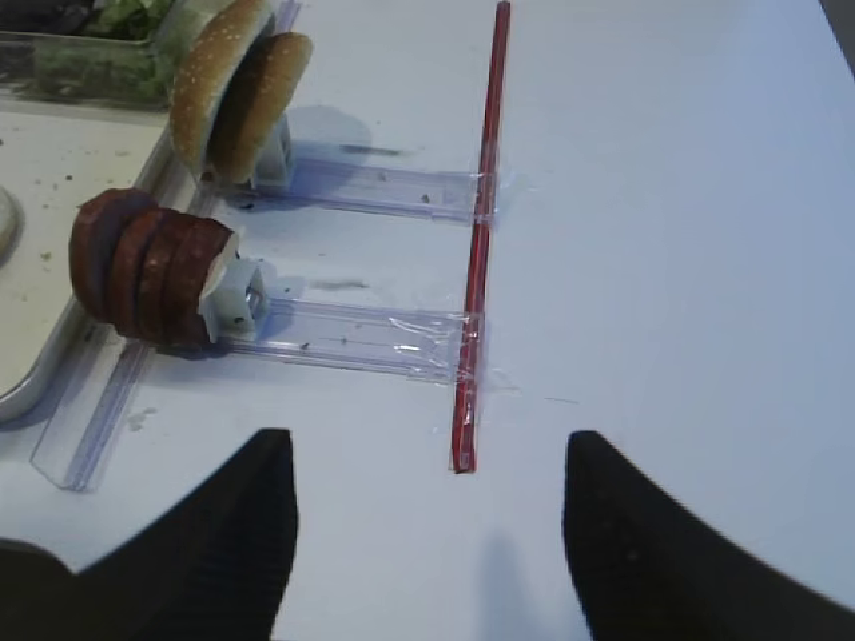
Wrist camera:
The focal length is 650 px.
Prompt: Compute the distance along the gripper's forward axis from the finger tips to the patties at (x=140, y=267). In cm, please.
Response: 17.8

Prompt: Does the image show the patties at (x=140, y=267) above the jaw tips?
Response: yes

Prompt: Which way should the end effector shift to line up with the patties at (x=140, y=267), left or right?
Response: left

